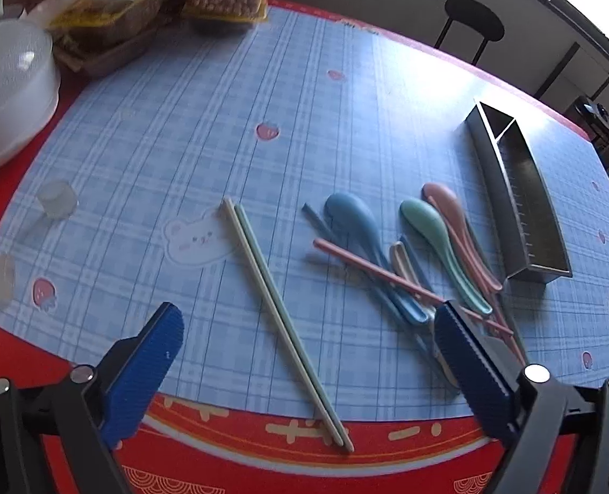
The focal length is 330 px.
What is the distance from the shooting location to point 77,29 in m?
0.276

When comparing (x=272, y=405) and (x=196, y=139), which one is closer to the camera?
(x=272, y=405)

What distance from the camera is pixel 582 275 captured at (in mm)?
390

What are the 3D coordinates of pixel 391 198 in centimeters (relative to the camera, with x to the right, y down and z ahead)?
(9.5, -5.2, 35.4)

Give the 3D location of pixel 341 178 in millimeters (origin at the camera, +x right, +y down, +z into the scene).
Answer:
(39, -73, 349)

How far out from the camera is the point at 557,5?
0.899 m

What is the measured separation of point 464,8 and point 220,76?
107.3 centimetres

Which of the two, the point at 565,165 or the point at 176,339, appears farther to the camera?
the point at 565,165

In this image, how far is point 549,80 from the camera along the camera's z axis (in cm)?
118.8

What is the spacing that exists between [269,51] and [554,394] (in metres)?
0.501

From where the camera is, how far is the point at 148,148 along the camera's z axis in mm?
307

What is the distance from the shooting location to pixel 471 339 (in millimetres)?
88

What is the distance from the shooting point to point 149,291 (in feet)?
0.823

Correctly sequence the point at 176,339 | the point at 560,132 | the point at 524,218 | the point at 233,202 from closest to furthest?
the point at 176,339 → the point at 233,202 → the point at 524,218 → the point at 560,132

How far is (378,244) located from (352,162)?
0.101m

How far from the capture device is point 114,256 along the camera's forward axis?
0.254 m

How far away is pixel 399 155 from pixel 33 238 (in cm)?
41.5

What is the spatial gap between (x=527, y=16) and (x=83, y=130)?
1628 mm

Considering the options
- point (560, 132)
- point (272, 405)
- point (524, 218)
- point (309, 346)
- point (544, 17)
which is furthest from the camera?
point (544, 17)

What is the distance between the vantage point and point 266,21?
1.529ft

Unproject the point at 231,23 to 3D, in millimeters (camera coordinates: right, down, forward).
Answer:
(-106, -312, 384)

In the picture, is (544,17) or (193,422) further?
(544,17)

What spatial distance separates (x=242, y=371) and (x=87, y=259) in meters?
0.163
